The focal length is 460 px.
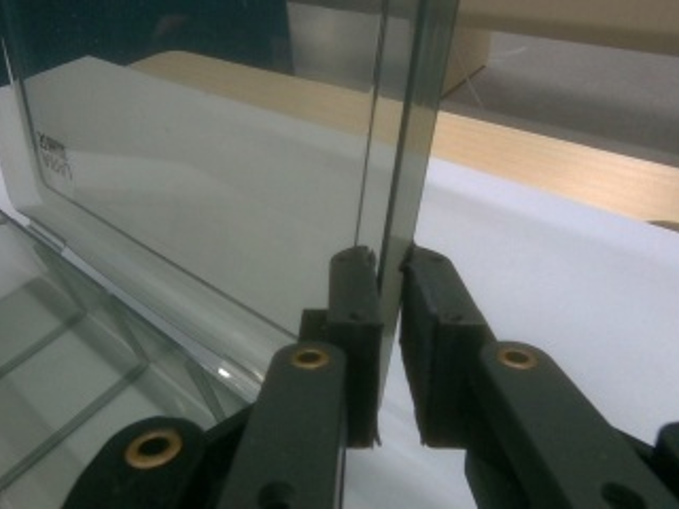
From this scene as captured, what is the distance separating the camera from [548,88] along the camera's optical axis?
1768 millimetres

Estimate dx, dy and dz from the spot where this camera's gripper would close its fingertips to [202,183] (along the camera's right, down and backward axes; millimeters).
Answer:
(-54, -30, -39)

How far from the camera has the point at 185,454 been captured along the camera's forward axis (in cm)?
5.4

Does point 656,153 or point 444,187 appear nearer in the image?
point 444,187

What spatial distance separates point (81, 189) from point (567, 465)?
0.684ft

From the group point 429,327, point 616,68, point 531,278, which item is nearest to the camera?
point 429,327

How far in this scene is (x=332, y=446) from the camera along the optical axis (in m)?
0.053

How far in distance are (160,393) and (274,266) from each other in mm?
78

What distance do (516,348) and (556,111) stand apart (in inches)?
71.29

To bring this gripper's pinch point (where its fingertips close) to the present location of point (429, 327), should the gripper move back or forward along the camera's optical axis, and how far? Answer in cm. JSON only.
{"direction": "back", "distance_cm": 3.5}

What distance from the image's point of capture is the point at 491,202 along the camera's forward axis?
245 mm

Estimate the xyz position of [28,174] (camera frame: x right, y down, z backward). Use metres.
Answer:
(-0.150, -0.038, -0.222)

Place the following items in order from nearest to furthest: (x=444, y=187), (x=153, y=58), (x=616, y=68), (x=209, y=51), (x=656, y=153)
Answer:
(x=209, y=51) < (x=153, y=58) < (x=444, y=187) < (x=656, y=153) < (x=616, y=68)

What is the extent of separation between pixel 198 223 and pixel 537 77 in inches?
79.30

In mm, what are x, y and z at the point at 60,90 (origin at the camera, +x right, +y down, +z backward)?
(-112, -66, -185)

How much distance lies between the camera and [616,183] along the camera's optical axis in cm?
28.1

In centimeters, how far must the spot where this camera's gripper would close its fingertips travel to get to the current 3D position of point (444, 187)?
16.0

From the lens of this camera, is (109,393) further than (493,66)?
No

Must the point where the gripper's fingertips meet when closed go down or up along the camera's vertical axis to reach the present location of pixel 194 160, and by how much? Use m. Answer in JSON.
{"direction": "up", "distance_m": 0.037}

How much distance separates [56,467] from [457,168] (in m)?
0.236

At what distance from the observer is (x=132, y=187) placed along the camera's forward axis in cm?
17.8

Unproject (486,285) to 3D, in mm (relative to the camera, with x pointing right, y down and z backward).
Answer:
(65, 13, -201)

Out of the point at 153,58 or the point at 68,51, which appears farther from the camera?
the point at 68,51

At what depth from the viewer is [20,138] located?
0.706 ft

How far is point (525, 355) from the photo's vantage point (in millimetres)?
70

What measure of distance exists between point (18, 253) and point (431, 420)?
219 millimetres

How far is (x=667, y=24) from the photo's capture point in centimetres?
114.0
